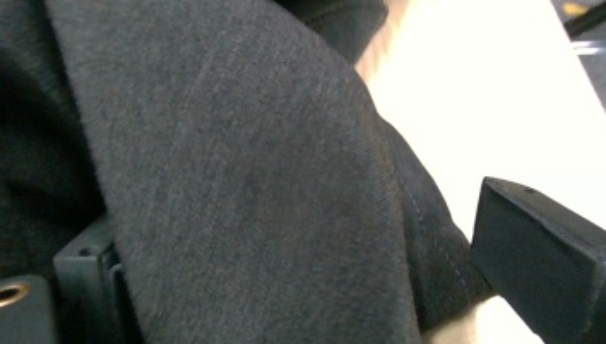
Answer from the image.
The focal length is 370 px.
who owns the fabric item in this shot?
Can't tell who owns it from a photo.
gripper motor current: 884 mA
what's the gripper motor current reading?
884 mA
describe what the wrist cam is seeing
A close-up of dark grey or black fabric bunched up on a pale surface, with dark gripper parts at the lower left and right edges.
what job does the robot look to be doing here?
Handling a piece of fabric, maybe folding or picking it up
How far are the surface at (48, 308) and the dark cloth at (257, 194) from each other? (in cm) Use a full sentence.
The direct distance between the surface at (48, 308) and the dark cloth at (257, 194) works out to 3.5 cm.
